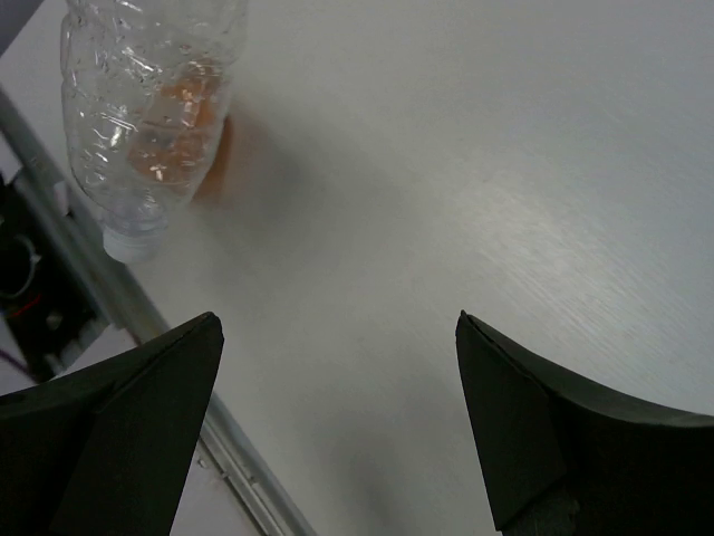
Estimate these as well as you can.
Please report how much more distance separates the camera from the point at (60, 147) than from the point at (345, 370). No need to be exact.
5 inches
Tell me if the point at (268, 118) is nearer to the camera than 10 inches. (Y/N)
N
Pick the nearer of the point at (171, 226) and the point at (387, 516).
The point at (387, 516)
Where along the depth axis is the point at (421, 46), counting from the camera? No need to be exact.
14 inches
